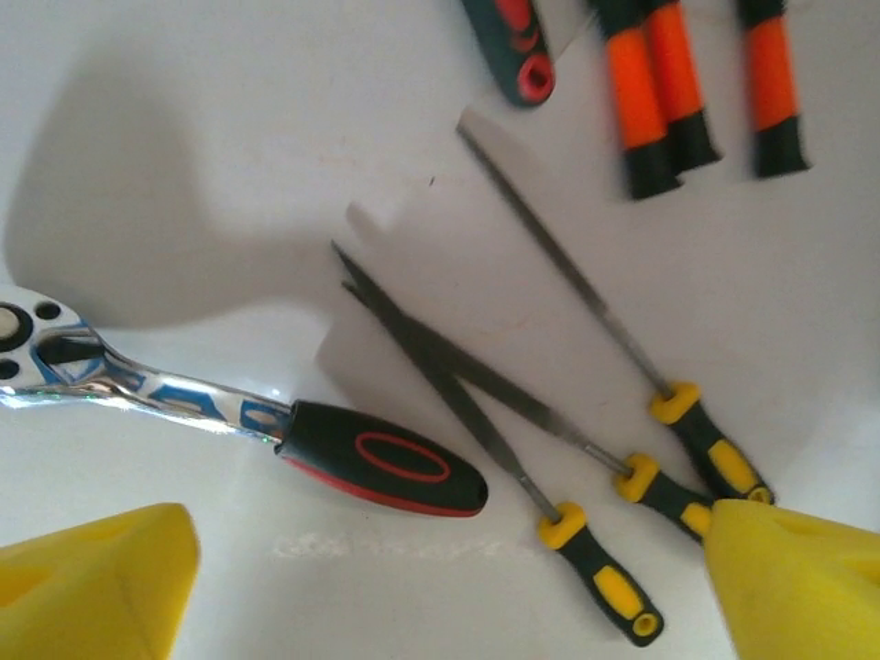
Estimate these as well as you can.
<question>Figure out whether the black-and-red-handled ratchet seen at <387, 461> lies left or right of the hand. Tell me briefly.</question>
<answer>Left, as far as I can tell.</answer>
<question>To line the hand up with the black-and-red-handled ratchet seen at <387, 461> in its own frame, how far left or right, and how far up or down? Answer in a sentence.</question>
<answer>It's 1.7 centimeters left and 2.7 centimeters down in the gripper's frame.</answer>
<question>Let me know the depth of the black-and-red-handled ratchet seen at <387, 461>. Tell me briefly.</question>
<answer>Depth: 15.1 centimeters.</answer>
